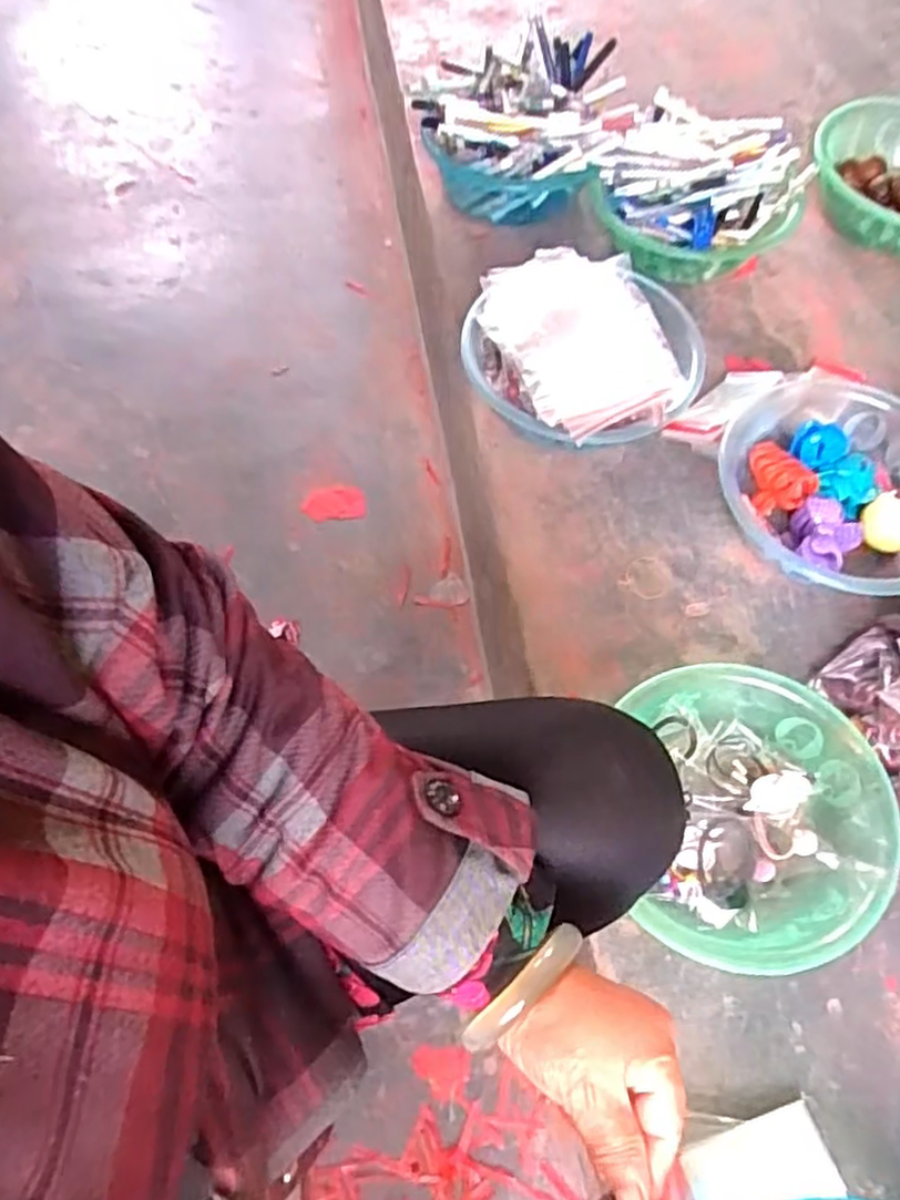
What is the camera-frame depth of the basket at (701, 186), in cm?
86.2
